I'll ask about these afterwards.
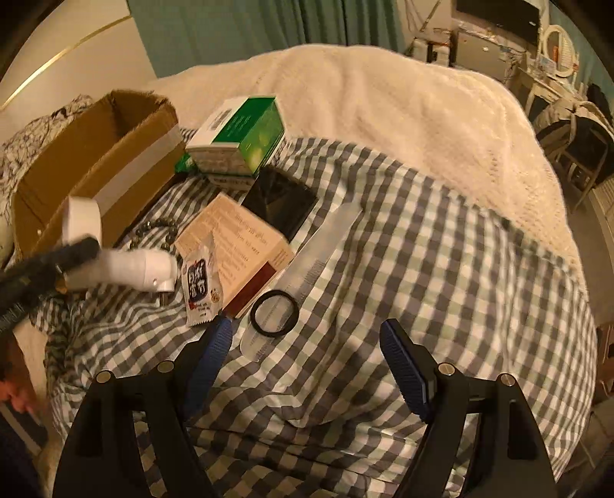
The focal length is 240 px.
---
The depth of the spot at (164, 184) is 28 centimeters.
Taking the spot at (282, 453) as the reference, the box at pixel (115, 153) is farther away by 7 centimeters.
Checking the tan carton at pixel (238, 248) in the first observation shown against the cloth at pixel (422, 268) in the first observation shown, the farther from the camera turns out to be the tan carton.
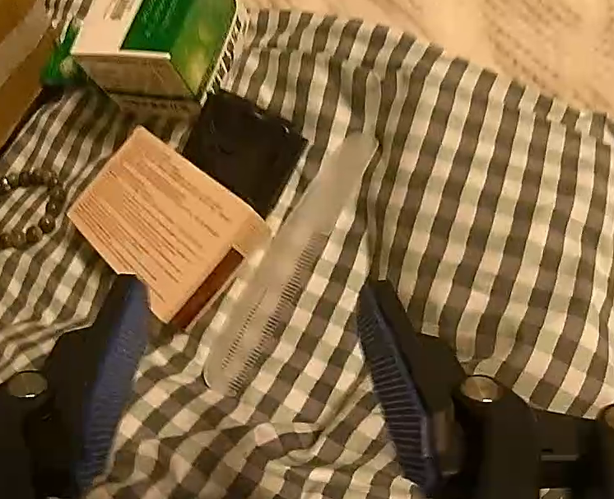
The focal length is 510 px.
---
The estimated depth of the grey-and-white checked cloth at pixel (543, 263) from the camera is 21 centimeters.
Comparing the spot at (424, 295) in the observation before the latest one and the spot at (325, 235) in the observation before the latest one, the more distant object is the spot at (325, 235) in the observation before the latest one.
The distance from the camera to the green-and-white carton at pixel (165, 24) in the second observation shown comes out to 26 centimeters.
